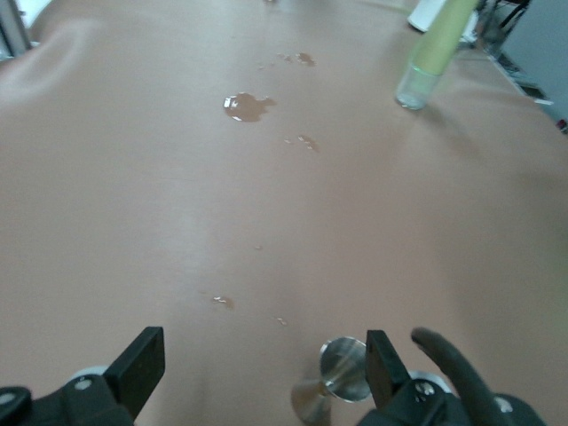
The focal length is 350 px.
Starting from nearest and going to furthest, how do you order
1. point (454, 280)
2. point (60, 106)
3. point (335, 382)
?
1. point (335, 382)
2. point (454, 280)
3. point (60, 106)

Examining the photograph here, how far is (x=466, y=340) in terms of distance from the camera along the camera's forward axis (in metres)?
0.426

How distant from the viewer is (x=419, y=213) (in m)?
0.555

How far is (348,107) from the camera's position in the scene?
0.713 metres

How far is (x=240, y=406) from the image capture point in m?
0.332

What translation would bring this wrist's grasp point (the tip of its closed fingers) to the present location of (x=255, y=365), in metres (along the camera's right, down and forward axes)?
(-0.023, 0.093, 0.194)

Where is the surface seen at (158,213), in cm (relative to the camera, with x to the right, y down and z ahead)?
(-17.0, -0.4, 45.4)

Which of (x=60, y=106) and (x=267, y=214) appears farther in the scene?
(x=60, y=106)

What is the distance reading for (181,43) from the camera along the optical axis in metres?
0.743

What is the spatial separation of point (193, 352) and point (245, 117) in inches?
16.48

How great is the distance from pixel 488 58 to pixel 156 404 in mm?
1248

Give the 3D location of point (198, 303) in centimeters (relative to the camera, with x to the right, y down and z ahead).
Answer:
(-10.0, 9.9, 38.8)

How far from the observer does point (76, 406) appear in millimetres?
94

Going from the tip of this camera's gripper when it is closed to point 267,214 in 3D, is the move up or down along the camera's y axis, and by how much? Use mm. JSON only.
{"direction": "up", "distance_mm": 66}

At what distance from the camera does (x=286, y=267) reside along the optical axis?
0.440 meters

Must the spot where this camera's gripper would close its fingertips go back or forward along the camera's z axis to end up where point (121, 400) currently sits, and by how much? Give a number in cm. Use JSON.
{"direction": "back", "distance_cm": 4.8}

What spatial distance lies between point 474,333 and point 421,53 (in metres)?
0.546

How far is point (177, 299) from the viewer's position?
386 millimetres

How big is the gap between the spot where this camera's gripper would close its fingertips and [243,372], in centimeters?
21.4

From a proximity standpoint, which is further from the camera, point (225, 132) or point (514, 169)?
point (514, 169)

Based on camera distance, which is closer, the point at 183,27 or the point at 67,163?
the point at 67,163

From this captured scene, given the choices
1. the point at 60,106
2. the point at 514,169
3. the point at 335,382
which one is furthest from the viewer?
the point at 514,169

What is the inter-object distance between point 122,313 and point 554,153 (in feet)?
2.958

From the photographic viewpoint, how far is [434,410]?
9.5 centimetres

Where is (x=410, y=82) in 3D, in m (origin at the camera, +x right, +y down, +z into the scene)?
(0.265, -0.289, 0.734)

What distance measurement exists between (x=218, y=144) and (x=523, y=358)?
1.710 feet

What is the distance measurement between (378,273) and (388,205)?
0.444 ft
